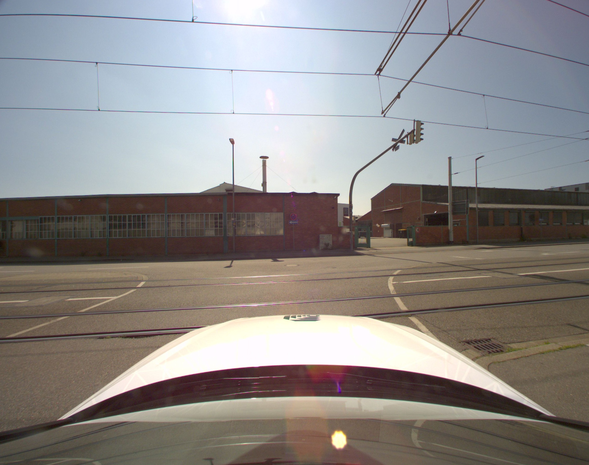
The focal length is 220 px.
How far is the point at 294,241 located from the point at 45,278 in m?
14.8

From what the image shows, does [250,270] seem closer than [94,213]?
Yes

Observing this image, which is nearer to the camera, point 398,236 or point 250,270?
point 250,270

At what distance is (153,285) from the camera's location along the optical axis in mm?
6926

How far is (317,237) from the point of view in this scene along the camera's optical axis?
20.1 m

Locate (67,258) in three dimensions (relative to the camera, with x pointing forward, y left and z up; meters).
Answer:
(18.65, 19.54, -2.26)

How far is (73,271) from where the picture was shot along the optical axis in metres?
11.1

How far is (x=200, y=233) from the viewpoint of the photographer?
62.6ft

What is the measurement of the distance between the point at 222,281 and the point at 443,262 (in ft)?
31.1

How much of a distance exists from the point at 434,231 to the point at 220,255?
2112 centimetres

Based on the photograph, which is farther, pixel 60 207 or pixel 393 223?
pixel 393 223

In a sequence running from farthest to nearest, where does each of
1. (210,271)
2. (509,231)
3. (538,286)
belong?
(509,231), (210,271), (538,286)

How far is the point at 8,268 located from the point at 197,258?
10.9 meters

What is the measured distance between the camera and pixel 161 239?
18.9m

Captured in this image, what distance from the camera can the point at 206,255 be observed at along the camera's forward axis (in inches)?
722

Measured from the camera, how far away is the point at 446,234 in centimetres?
2332

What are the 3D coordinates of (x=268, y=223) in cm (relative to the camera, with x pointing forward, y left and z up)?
(1951, 266, 64)

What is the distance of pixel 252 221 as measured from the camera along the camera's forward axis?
63.4 feet

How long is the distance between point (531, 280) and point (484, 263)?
356cm

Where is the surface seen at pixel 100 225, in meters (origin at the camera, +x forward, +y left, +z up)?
(19.82, 17.83, 0.49)

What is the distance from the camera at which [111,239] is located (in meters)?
18.9

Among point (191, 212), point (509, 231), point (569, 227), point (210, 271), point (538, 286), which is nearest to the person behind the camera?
point (538, 286)

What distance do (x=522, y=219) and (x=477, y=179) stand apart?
8.30 metres
